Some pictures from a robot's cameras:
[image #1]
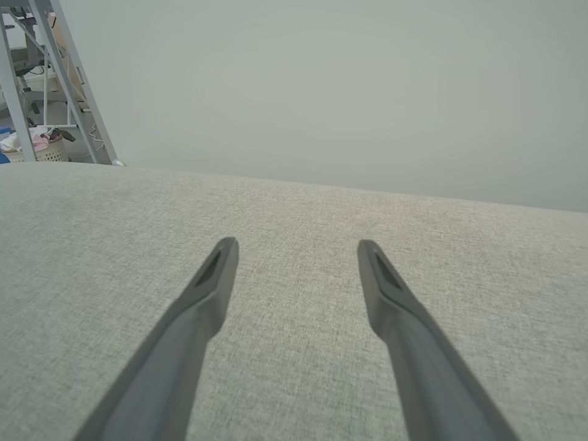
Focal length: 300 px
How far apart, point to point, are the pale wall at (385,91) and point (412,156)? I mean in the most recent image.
The estimated distance from point (412,156) to the pale wall at (385,91) is 10.8 cm.

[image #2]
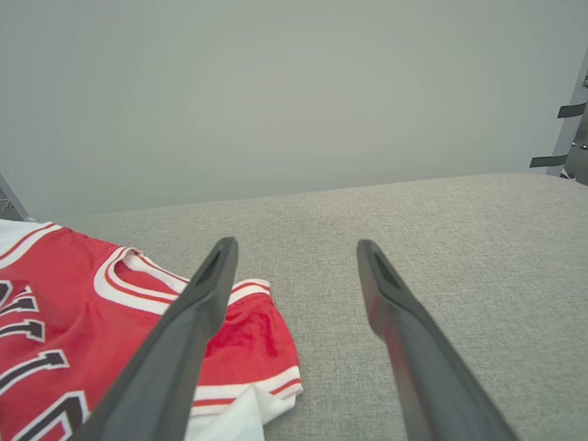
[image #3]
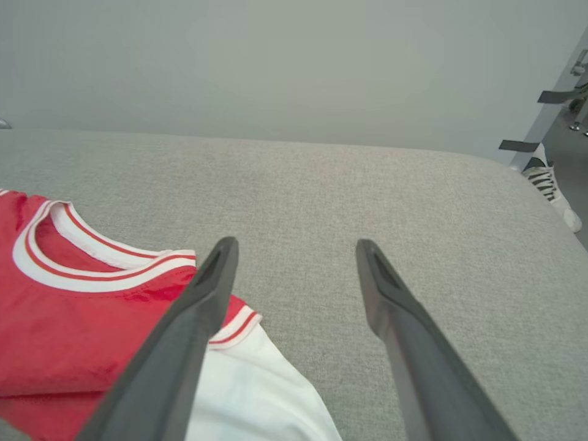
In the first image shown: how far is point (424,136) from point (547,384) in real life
As the crow flies, point (547,384) to point (424,136) is 38.4 cm.

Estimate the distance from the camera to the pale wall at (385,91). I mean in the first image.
The estimated depth of the pale wall at (385,91) from the camera is 43.4 cm.

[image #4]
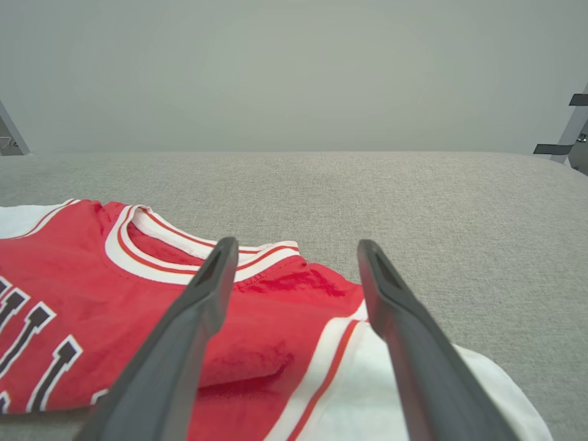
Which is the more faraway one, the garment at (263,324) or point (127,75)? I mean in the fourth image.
Comparing the garment at (263,324) with point (127,75), the object at greater depth is point (127,75).

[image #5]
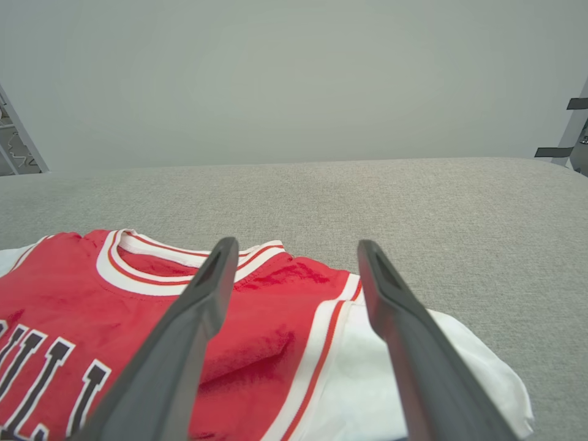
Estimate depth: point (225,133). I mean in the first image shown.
From where the picture was taken, point (225,133) is about 57.0 cm away.

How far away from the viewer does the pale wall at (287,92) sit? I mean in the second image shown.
From where the picture was taken, the pale wall at (287,92) is about 52.1 cm away.

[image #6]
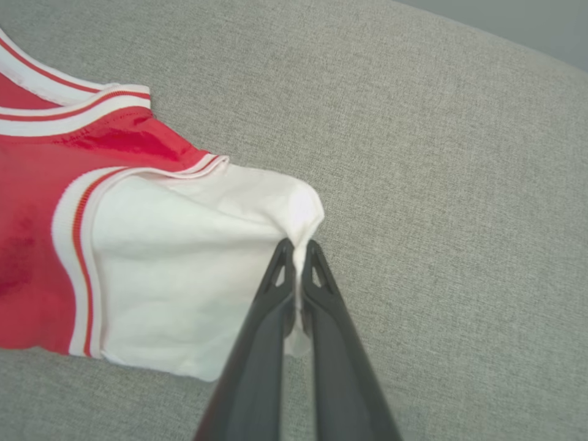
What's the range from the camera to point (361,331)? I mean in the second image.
Point (361,331) sits 20.8 cm from the camera.

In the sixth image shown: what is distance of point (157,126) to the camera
By my estimate, point (157,126) is 17.4 cm from the camera.

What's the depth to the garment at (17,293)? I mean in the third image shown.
By my estimate, the garment at (17,293) is 19.7 cm from the camera.

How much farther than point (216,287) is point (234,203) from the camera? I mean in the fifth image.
The distance from the camera to point (234,203) exceeds that to point (216,287) by 25.1 cm.

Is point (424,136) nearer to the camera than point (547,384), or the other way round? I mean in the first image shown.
Looking at point (547,384) and point (424,136), what sits nearer the lens is point (547,384).

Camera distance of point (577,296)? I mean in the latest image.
The camera sees point (577,296) at a depth of 19.1 cm.

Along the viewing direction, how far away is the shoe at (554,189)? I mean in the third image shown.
The camera is separated from the shoe at (554,189) by 71.1 cm.

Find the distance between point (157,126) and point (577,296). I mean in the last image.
The segment joining point (157,126) and point (577,296) has a length of 28.4 cm.

